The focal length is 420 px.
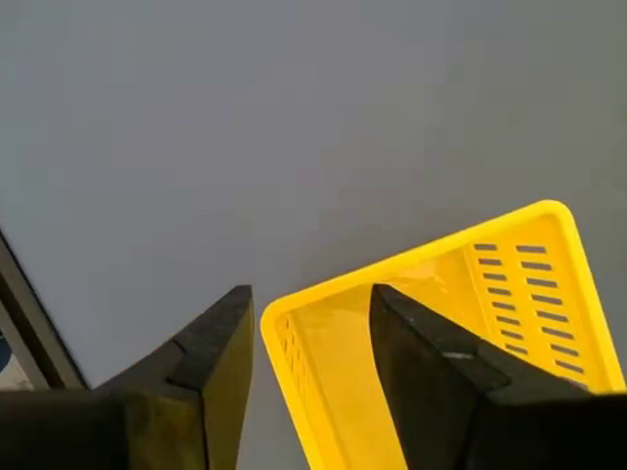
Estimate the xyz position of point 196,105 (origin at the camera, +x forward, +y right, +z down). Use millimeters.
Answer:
(182, -51, -57)

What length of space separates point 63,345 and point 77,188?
0.231 ft

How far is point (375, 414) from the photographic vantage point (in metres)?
0.204

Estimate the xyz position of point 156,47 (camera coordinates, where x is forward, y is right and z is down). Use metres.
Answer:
(0.177, -0.068, -0.081)

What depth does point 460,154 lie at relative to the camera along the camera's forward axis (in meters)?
0.204

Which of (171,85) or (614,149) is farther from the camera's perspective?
(614,149)

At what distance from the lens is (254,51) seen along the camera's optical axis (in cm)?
18.5

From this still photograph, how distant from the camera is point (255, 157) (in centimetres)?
18.8

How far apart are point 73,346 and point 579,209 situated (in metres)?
0.245

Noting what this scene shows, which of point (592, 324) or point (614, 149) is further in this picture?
point (614, 149)

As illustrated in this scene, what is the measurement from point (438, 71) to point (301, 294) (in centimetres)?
12.8

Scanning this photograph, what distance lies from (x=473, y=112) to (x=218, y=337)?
0.175 m

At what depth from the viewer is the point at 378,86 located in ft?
0.640

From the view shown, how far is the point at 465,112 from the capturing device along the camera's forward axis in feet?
0.665

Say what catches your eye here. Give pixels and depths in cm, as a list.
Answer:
- yellow basket [512, 281]: 18.5 cm

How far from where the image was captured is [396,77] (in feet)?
0.643

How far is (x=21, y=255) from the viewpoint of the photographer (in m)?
0.174

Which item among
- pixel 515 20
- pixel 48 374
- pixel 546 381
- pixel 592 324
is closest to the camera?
pixel 546 381
